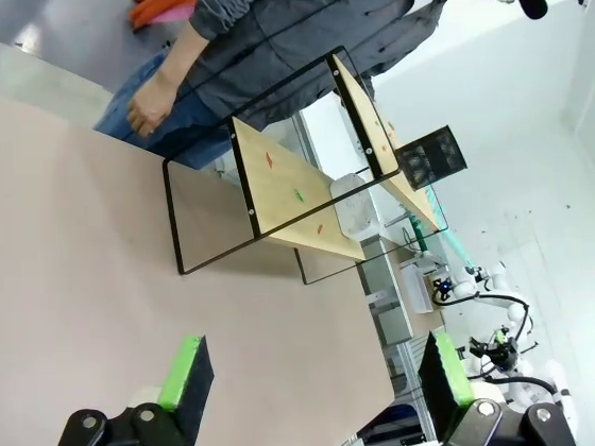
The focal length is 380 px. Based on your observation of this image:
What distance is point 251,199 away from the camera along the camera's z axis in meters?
0.53

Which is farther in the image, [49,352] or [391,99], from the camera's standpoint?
[391,99]

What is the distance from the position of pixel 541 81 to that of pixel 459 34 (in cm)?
124.8

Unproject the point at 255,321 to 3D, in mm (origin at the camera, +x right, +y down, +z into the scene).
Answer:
(-80, 186, 708)

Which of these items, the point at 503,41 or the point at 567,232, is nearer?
the point at 503,41

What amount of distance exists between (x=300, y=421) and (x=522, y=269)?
3.55 meters

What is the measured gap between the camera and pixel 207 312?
1.998ft

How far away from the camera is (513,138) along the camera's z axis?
148.92 inches

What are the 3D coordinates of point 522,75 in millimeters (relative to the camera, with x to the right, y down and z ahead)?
(1977, -1334, 2834)

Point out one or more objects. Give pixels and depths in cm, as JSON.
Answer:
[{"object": "shelf", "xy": [282, 189], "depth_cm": 62.6}]

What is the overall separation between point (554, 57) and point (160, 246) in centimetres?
355.5

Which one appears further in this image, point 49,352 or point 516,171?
point 516,171

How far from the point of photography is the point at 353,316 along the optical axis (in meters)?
1.11

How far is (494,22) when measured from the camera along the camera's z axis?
89.31 inches

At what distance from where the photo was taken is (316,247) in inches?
25.58

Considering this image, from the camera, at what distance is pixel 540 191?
11.436ft

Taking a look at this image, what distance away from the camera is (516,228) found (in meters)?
3.53

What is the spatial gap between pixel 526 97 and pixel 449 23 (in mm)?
1452
